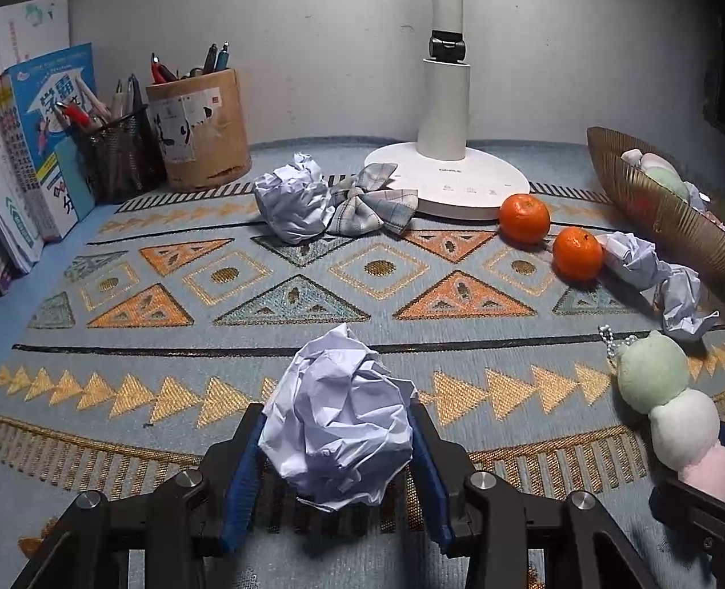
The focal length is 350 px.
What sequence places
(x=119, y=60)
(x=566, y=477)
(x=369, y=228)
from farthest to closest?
(x=119, y=60), (x=369, y=228), (x=566, y=477)

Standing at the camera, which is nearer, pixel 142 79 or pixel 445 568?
pixel 445 568

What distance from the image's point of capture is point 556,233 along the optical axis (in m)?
0.261

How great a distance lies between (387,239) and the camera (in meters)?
0.245

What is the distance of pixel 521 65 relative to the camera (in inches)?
12.57

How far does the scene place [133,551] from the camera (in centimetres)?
8.8

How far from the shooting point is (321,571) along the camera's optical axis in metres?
0.094

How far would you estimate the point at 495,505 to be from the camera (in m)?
0.065

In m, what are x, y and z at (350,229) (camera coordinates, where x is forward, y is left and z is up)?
(0.243, 0.008, 0.045)

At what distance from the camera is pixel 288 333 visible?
7.03 inches

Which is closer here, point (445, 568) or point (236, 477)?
point (236, 477)

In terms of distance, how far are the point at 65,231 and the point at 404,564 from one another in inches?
16.57

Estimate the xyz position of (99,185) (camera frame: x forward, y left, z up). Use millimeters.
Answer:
(317, 307, 138)

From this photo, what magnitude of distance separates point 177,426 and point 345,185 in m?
0.213

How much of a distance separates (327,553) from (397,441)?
0.054 metres

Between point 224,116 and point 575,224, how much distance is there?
0.341 meters

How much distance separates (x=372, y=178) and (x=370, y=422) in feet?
0.708

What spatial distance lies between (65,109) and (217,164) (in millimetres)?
200

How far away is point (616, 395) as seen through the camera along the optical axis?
14.6 centimetres

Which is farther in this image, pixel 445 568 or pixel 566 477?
pixel 566 477

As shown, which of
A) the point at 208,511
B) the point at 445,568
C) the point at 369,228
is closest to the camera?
the point at 208,511

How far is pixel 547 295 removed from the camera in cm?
20.3

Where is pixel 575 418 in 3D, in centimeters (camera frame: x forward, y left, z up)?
(13.8, -10.3, -5.6)
